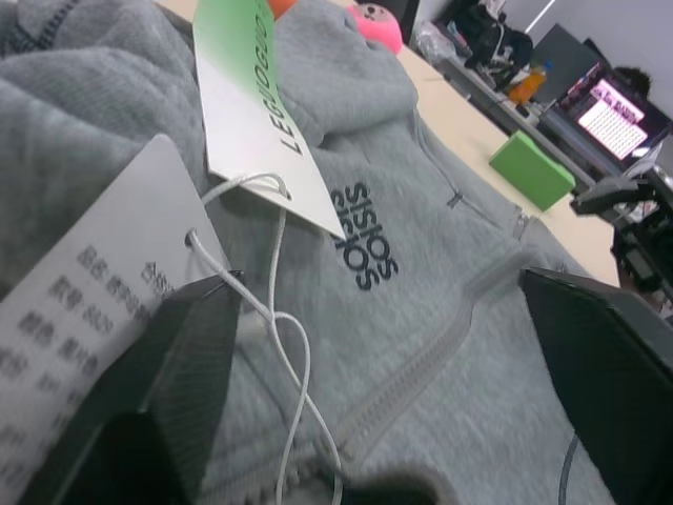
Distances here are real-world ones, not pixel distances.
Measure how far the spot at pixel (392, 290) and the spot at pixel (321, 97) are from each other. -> Approx. 112 millimetres.
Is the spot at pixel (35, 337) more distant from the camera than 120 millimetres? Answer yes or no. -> No.
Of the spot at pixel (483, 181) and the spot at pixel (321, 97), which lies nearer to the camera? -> The spot at pixel (321, 97).
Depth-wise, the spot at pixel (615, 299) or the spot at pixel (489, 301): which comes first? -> The spot at pixel (615, 299).
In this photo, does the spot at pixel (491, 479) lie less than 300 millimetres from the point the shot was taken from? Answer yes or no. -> Yes.
